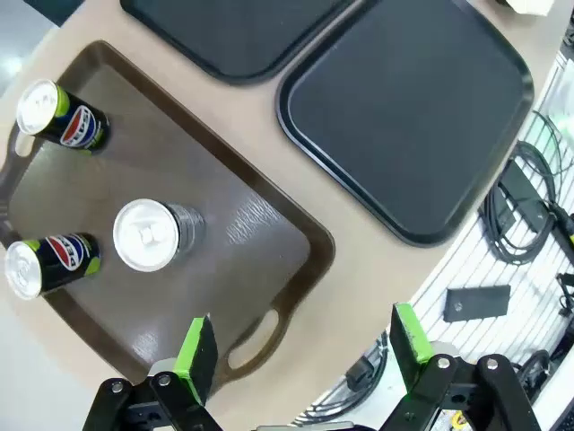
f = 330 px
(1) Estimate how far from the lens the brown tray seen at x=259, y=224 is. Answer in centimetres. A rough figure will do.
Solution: 35
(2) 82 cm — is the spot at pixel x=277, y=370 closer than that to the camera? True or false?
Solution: True.
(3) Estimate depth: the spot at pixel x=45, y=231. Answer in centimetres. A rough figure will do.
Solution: 33
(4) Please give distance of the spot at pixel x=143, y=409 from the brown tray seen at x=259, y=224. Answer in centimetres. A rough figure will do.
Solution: 27
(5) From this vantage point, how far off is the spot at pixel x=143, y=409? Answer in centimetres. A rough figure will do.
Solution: 9
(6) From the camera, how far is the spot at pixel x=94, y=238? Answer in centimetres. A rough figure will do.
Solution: 34
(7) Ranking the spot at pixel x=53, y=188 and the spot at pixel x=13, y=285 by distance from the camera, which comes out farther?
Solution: spot at pixel x=53, y=188
